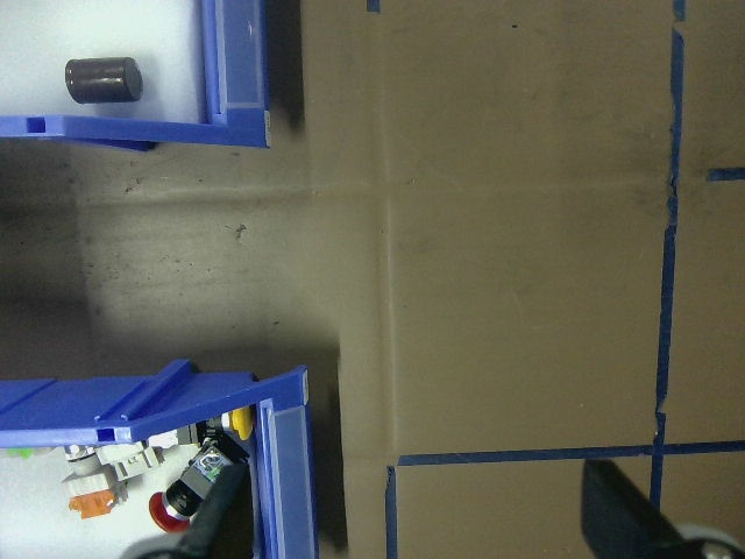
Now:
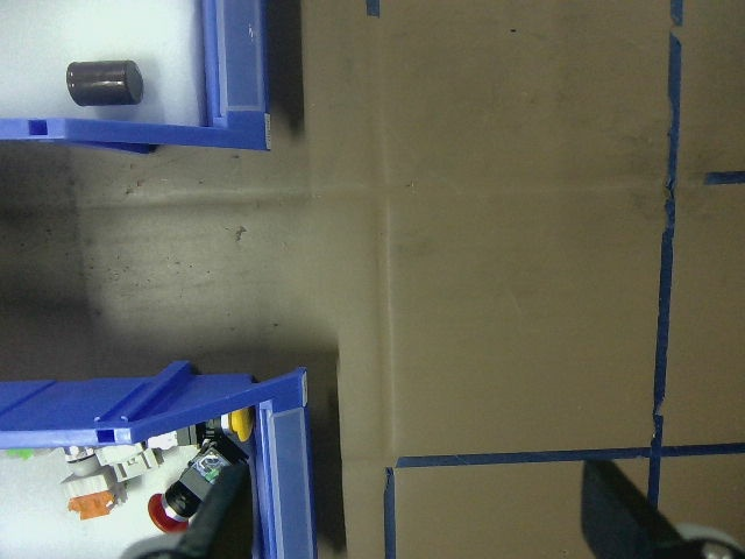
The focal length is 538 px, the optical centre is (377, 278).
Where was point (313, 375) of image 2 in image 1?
[314, 373]
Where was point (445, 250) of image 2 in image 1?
[446, 248]
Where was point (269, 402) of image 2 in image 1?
[270, 400]
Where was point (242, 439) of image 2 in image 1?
[243, 438]
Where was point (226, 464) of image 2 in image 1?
[227, 462]
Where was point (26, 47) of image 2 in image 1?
[24, 44]
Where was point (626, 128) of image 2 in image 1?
[628, 124]
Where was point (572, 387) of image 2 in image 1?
[574, 384]
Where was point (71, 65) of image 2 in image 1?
[70, 62]
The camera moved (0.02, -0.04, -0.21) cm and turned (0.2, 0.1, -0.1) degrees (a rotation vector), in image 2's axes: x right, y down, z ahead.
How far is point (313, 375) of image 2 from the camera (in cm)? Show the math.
In image 1: (314, 373)
Lens distortion: small
With the camera's turn undone = (314, 373) rotated by (-0.2, -0.1, 0.1) degrees = (313, 375)
Parallax in x = 313 − 313 = 0 px, too small to triangulate
Depth by eye ≈ 46.1 cm
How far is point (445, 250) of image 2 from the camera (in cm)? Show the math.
In image 1: (446, 248)
Lens distortion: small
With the camera's turn undone = (446, 248) rotated by (-0.2, -0.1, 0.1) degrees = (445, 250)
Parallax in x = 445 − 445 = 0 px, too small to triangulate
Depth by eye ≈ 44.5 cm
